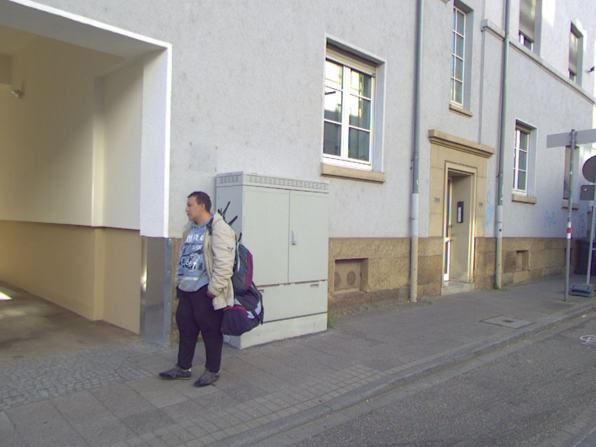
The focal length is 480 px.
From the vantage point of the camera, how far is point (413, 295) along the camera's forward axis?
8.32 m

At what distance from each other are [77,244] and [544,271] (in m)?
11.7

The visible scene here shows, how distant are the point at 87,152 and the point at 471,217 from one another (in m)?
7.54

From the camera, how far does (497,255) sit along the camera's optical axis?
10903 millimetres

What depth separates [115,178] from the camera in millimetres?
5925

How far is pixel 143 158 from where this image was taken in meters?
5.25

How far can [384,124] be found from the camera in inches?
307

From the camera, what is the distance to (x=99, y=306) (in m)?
6.25

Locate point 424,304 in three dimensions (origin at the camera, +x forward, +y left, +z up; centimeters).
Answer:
(789, -207, -127)

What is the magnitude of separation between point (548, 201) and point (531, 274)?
2.14 metres

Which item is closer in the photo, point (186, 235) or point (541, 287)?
point (186, 235)

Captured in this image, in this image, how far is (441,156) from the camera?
9104mm

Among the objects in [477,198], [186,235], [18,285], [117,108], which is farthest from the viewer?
[477,198]

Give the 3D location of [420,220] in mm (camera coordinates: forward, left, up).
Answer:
(8443, -2133, 49)

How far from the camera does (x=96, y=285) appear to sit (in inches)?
245

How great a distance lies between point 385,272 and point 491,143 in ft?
14.2

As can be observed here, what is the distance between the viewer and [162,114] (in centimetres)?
508

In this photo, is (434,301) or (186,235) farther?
(434,301)

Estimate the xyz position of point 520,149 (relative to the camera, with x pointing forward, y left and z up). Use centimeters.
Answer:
(1224, -560, 177)

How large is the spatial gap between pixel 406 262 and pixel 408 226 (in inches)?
24.1

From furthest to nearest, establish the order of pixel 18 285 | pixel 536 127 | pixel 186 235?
pixel 536 127
pixel 18 285
pixel 186 235

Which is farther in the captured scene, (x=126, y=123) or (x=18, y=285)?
(x=18, y=285)

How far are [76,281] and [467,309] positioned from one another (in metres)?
5.95
